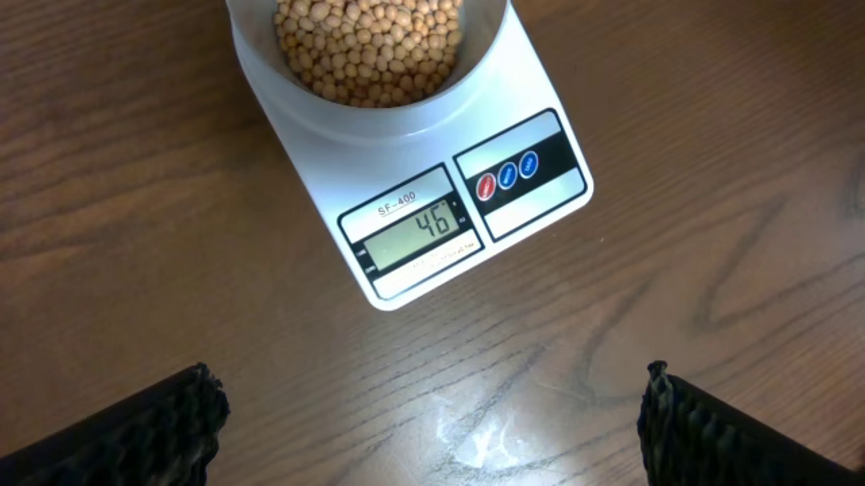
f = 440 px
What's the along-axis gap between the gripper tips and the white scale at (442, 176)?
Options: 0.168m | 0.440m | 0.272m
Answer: 0.168m
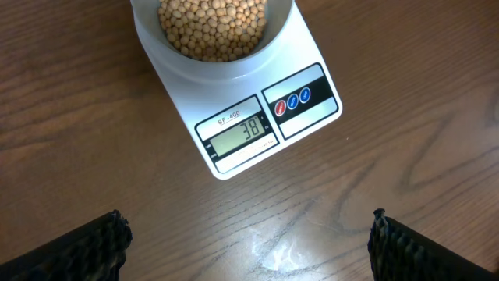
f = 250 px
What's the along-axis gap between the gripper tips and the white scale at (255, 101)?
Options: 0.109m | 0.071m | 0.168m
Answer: 0.168m
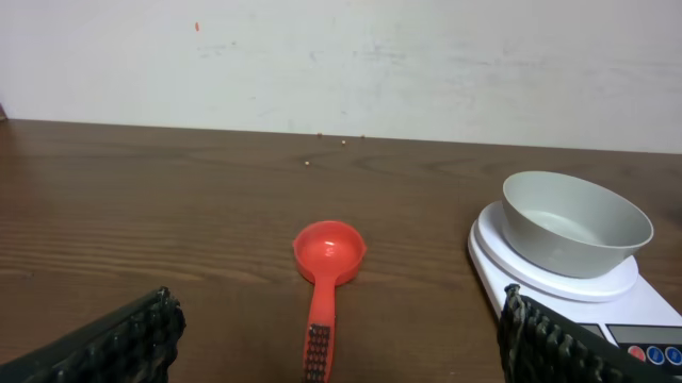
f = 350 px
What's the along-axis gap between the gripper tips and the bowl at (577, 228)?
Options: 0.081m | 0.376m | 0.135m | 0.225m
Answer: 0.225m
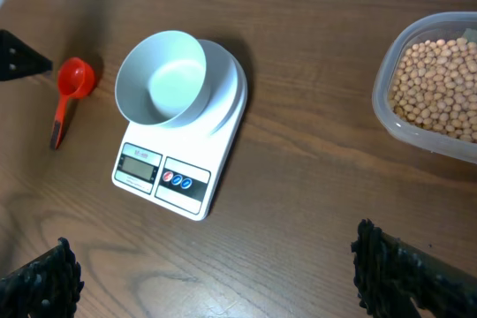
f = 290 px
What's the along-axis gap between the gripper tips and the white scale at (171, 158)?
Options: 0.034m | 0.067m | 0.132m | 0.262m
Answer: 0.262m
